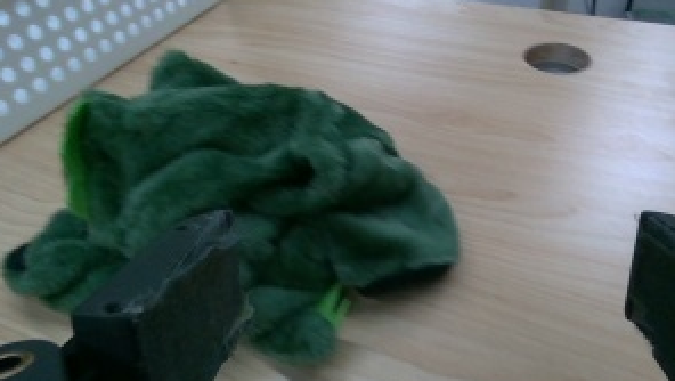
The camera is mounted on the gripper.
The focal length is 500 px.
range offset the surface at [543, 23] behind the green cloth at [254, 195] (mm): 207
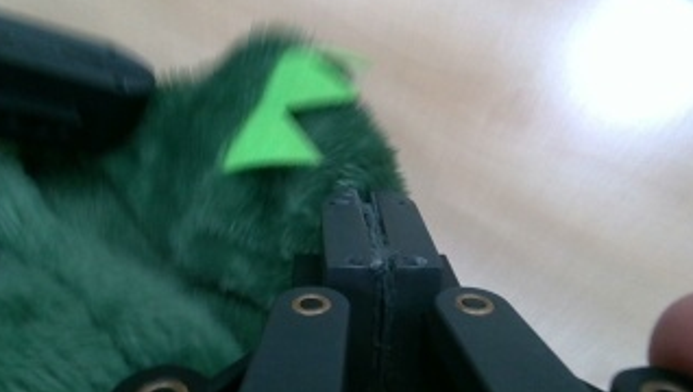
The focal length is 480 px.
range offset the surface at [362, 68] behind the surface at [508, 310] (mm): 80
